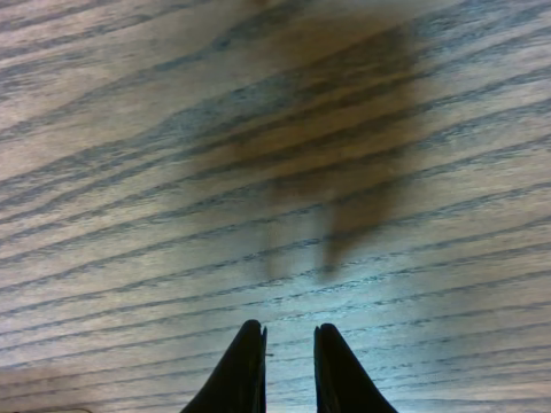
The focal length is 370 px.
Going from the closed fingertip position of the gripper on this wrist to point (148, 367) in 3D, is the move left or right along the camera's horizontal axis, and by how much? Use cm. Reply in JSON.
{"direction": "left", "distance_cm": 5.0}

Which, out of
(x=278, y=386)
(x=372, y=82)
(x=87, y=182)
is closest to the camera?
(x=372, y=82)

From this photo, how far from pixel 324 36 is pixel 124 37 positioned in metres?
0.047

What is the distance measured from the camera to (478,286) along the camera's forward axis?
0.101 meters

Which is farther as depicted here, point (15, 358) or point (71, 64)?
point (15, 358)

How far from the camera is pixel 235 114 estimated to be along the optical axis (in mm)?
92

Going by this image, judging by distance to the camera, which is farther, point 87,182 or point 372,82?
point 87,182

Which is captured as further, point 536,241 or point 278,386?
point 278,386

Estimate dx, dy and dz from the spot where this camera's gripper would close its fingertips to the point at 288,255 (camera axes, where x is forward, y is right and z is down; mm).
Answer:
(11, -3, -21)

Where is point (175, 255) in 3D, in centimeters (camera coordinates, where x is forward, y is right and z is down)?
(11.1, -2.9, 1.4)

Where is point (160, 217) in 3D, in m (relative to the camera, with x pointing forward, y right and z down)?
(0.107, -0.032, 0.003)

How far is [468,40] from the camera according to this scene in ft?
0.257

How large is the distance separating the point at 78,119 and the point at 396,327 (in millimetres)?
106

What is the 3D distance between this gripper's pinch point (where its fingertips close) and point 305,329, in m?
0.021

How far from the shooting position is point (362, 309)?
11.0 centimetres

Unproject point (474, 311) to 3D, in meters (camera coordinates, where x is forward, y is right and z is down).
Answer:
(0.104, 0.058, 0.031)

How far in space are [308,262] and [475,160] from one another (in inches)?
2.02

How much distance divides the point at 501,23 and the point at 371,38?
28 mm

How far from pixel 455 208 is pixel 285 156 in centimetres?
4.6

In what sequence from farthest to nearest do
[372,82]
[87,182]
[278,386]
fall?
1. [278,386]
2. [87,182]
3. [372,82]

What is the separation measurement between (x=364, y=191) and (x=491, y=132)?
0.033 meters

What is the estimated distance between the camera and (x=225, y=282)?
113 mm

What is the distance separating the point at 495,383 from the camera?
11.3cm

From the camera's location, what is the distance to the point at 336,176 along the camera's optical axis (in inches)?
3.73

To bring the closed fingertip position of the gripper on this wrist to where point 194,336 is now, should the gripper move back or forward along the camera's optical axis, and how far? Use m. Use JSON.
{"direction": "forward", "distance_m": 0.028}

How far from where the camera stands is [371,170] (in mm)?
93

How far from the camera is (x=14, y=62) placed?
96 millimetres
